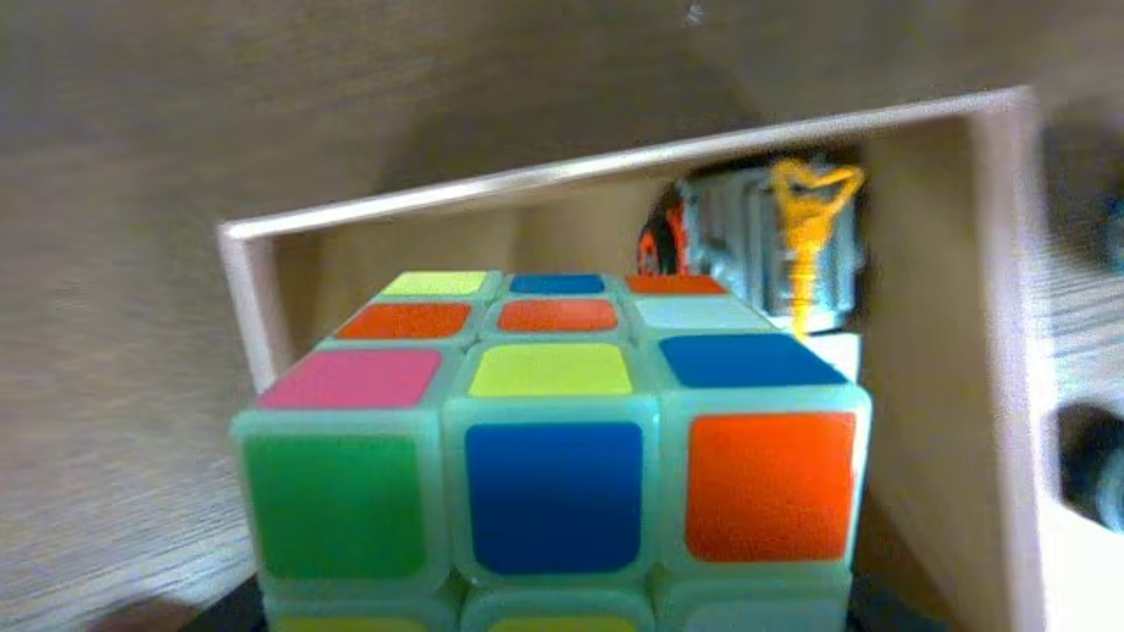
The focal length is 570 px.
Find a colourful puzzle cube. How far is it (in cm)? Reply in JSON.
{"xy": [552, 438], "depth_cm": 5.4}
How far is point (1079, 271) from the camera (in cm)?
26.9
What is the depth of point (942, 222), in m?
0.16
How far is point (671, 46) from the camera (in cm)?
23.6
